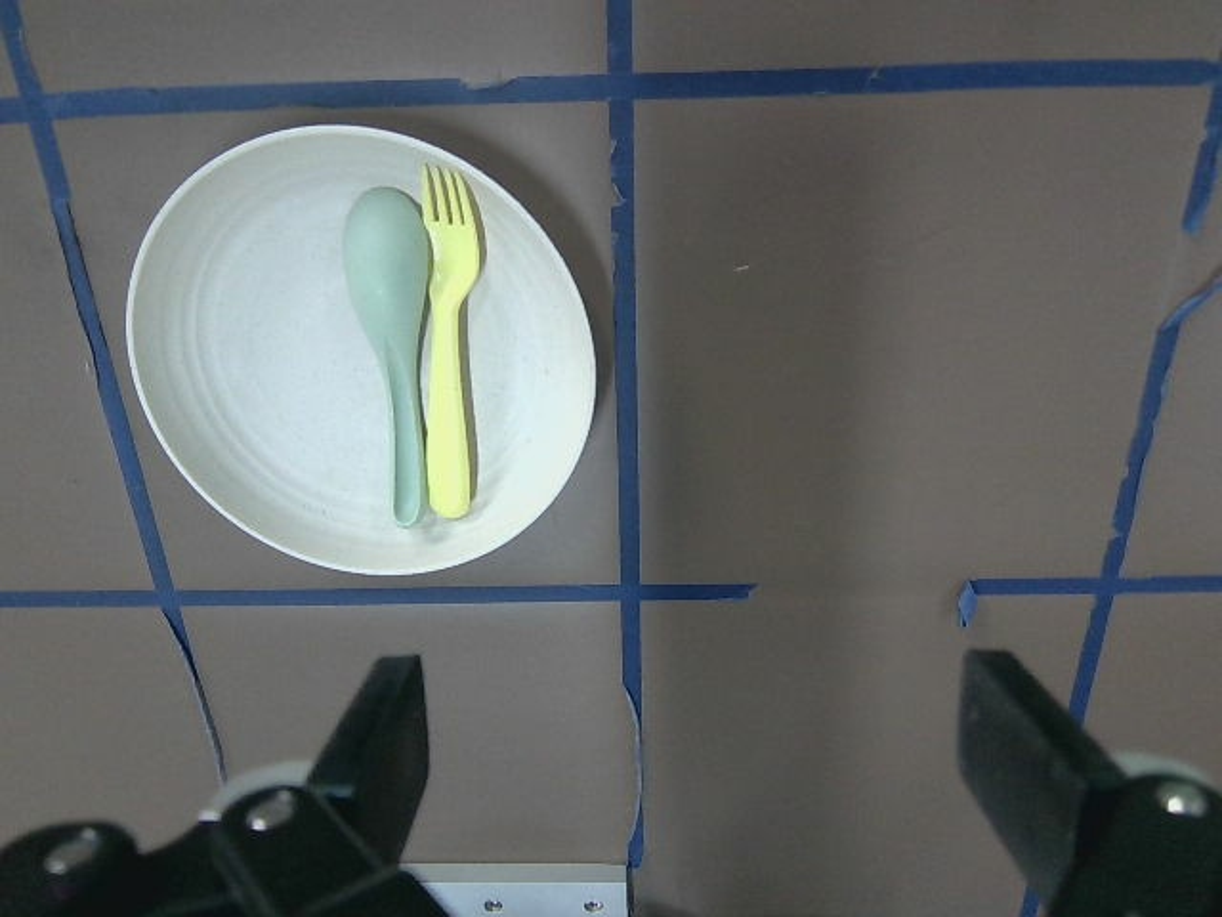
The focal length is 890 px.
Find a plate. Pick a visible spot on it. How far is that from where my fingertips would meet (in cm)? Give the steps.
Where the fingertips would meet: pixel (690, 672), depth ≈ 15.9 cm
Plate: pixel (249, 383), depth ≈ 40.4 cm
Forward = object depth − fingertip depth = 40.4 − 15.9 = 24.5 cm
Right of the fingertips ≈ -18.2 cm
Down from the fingertips ≈ -7.1 cm
Distance = √(forward² + right² + down²) = √(24.5² + (-18.2)² + (-7.1)²) = 31.3 cm
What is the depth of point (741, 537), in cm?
44.0
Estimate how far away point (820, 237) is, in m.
0.380
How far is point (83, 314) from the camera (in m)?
0.401
